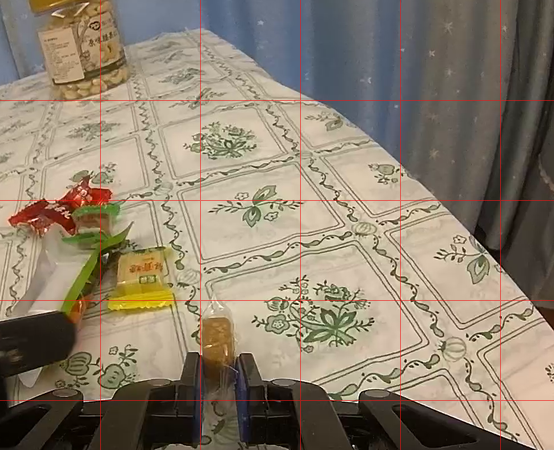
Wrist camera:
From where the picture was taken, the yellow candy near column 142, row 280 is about 20.0 cm away.
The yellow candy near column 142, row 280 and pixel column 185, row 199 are 8.2 cm apart.
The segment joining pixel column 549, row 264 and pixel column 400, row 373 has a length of 112.3 cm.
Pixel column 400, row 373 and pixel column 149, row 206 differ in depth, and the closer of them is pixel column 400, row 373.
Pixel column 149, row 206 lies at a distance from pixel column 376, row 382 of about 17.7 cm.
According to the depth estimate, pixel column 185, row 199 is 26.9 cm from the camera.
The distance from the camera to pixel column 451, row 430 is 7.1 cm.
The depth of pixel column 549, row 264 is 102.5 cm.
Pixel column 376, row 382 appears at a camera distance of 16.2 cm.
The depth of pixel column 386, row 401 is 8.5 cm.
